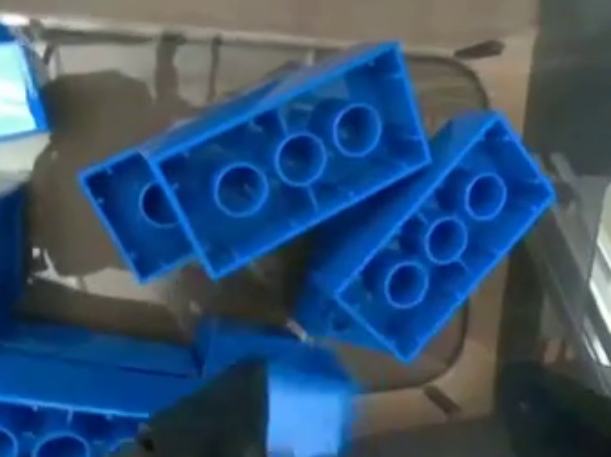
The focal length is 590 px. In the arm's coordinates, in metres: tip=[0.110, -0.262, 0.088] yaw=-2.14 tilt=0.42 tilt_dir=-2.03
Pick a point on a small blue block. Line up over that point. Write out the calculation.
Small blue block: at (305, 407)
Going straight down, the gripper lands at: (243, 269)
Error right in the image ~ 0.001 m
Error up in the image ~ -0.024 m
Image right, in the arm's axes = (cos(yaw), sin(yaw)) = (cos(-2.14), sin(-2.14)) = (-0.539, -0.842)
Image up, in the arm's axes = (-sin(yaw), cos(yaw)) = (0.842, -0.539)
Move = error right * image right + error up * image up = 0.001 * (-0.539, -0.842) + (-0.024) * (0.842, -0.539) = (-0.021, 0.012) m
New position = tip + move = (0.110, -0.262) + (-0.021, 0.012) = (0.089, -0.250) m
Length of the move = sqrt((-0.021)**2 + 0.012**2) = 0.024 m
Lined up before the move (within 0.02 m)? 0.024 >= 0.02, so no
